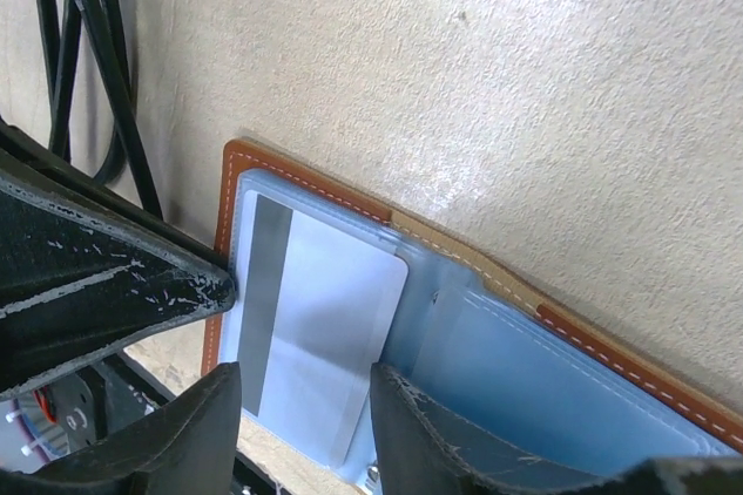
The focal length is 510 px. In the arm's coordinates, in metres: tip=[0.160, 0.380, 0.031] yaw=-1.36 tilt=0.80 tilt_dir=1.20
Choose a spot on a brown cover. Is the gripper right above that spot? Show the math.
Brown cover: at (737, 431)
Where the gripper would land: (332, 360)
Offset right in the picture ~ 0.095 m
Offset up in the picture ~ 0.019 m (measured parallel to the ground, though from here the point appears below the landing spot)
Picture right, in the arm's axes = (cos(yaw), sin(yaw)) = (cos(-1.36), sin(-1.36)) = (0.209, -0.978)
Picture up, in the arm's axes = (-sin(yaw), cos(yaw)) = (0.978, 0.209)
Move = offset right * picture right + offset up * picture up = 0.095 * (0.209, -0.978) + 0.019 * (0.978, 0.209) = (0.038, -0.089) m
Goal = tip + move = (0.160, 0.380) + (0.038, -0.089) = (0.198, 0.291) m
Length of the move = sqrt(0.038**2 + (-0.089)**2) = 0.097 m
Lined up (within 0.02 m)? 0.097 >= 0.02, so no
